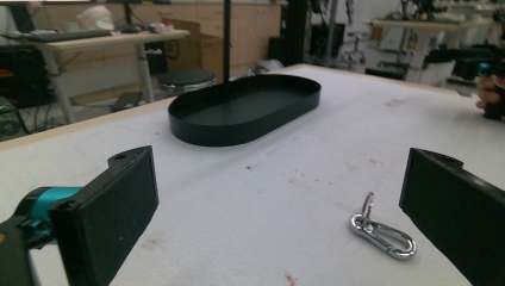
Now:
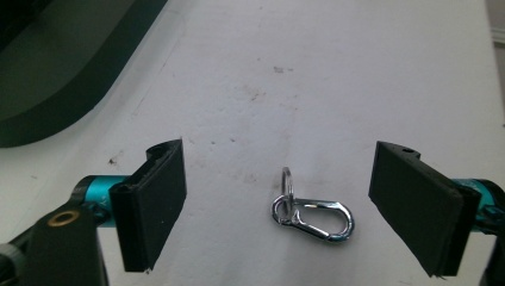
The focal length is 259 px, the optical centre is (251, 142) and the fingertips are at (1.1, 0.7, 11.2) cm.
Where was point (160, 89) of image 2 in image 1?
[289, 147]
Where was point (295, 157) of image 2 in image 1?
[375, 203]
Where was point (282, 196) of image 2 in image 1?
[360, 214]
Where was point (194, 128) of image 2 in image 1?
[306, 169]
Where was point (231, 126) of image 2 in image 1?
[332, 176]
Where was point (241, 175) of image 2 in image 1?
[332, 200]
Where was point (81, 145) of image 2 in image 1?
[233, 156]
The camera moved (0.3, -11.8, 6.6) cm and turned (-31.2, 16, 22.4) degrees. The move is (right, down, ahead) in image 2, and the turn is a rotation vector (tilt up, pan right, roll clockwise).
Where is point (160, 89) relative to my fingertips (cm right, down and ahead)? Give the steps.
Same point in image 1: (289, 147)
Lens distortion: small
With the camera's turn undone = (289, 147) rotated by (31.2, -16, -22.4) degrees = (184, -8)
Parallax in y = -8 - 89 = -97 px
Pixels from centre = -8 - 142 = -150 px
Depth = (focal length * move down - pixels from centre * move ahead) / parallax = (259 * (-11.8) - (-150) * 6.6) / (-97) = (-3056.2 - (-990)) / (-97) = -2066.2 / (-97) = 21.3 cm
Right of the camera = (x - centre x) * depth / focal length = (160 - 251) * 21.3 / 259 = -7.5 cm
Down from the camera = (y - centre y) * depth / focal length = (89 - 142) * 21.3 / 259 = -4.4 cm
Offset = (right, down, depth) - fingertips = (-7.5, -4.4, 21.3) - (1.1, 0.7, 11.2) = (-8.6, -5.1, 10.1) cm
Between the fingers? no
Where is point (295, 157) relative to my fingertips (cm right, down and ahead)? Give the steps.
Same point in image 1: (375, 203)
Lens distortion: small
With the camera's turn undone = (375, 203) rotated by (31.2, -16, -22.4) degrees = (285, 24)
Parallax in y = 24 - 157 = -133 px
Pixels from centre = 24 - 142 = -118 px
Depth = (focal length * move down - pixels from centre * move ahead) / parallax = (259 * (-11.8) - (-118) * 6.6) / (-133) = (-3056.2 - (-778.8)) / (-133) = -2277.4 / (-133) = 17.1 cm
Right of the camera = (x - centre x) * depth / focal length = (295 - 251) * 17.1 / 259 = 2.9 cm
Down from the camera = (y - centre y) * depth / focal length = (157 - 142) * 17.1 / 259 = 1.0 cm
Offset = (right, down, depth) - fingertips = (2.9, 1.0, 17.1) - (1.1, 0.7, 11.2) = (1.8, 0.3, 5.9) cm
Between the fingers? no
